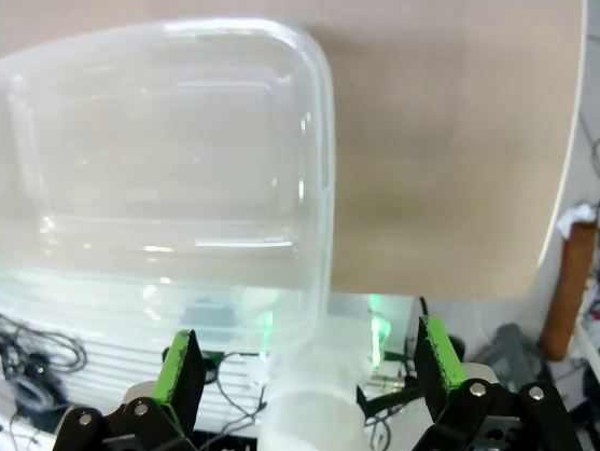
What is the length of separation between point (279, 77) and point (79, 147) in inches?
7.38

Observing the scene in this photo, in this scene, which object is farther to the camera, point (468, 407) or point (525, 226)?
point (525, 226)

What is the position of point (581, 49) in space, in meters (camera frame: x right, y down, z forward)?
(0.220, -0.141, 0.227)

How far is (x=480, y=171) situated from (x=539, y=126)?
0.202 feet

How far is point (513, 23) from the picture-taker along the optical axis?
0.750 feet

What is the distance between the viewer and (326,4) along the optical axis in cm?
24.1

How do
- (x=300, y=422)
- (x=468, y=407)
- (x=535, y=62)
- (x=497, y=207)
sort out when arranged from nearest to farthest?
1. (x=468, y=407)
2. (x=535, y=62)
3. (x=497, y=207)
4. (x=300, y=422)

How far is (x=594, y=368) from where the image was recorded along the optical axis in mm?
1207

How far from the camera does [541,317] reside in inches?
56.29

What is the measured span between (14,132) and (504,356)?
1.69m

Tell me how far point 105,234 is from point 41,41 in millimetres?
192

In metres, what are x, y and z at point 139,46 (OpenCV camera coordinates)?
(-0.123, -0.138, 0.262)

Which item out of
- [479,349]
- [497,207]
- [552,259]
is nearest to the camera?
[497,207]

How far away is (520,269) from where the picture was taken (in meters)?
0.32

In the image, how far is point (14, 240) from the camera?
361mm

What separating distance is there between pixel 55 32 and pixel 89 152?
113mm

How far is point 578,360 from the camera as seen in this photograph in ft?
5.00

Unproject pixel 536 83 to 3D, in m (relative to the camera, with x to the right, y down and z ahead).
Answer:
(0.180, -0.109, 0.246)

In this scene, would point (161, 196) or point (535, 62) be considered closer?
point (535, 62)

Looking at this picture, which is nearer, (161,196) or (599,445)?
(161,196)

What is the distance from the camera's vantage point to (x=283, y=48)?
25.7 centimetres

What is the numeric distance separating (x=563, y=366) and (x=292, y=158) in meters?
1.97

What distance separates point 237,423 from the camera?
2.277 ft
